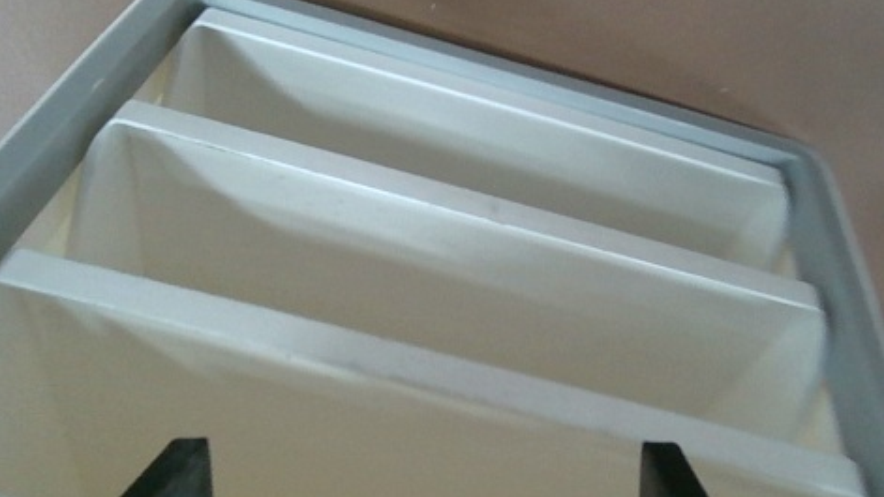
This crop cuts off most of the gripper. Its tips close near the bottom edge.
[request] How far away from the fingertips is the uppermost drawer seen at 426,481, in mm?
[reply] Approx. 56 mm
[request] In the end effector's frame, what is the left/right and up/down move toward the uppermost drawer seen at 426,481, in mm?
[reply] 3 mm left and 24 mm down
